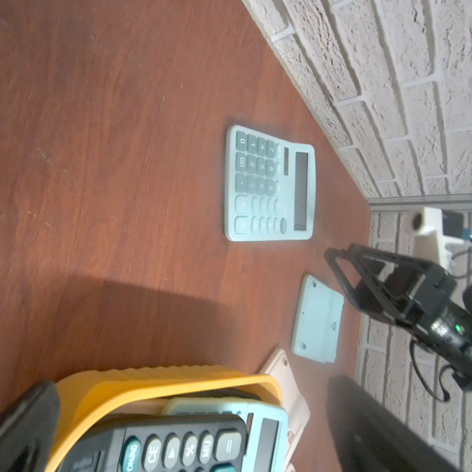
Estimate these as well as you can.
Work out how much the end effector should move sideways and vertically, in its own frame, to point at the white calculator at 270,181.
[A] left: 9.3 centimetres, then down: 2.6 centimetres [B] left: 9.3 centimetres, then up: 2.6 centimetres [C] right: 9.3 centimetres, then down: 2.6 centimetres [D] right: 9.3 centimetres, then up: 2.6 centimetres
[C]
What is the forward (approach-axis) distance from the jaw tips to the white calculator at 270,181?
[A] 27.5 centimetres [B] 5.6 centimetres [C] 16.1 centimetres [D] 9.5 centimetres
[A]
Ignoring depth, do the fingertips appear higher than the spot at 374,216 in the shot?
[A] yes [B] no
[B]
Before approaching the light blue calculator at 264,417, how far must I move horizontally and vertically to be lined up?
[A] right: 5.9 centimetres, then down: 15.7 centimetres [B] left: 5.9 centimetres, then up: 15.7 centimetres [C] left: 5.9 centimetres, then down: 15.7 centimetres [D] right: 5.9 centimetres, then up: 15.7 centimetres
[A]
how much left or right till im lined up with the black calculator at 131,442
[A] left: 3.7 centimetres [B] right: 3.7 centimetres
[A]
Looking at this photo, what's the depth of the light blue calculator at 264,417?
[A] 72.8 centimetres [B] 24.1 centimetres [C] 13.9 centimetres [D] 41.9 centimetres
[B]
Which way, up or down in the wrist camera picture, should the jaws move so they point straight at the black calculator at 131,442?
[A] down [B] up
[A]
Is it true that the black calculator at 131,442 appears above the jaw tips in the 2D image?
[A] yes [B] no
[B]
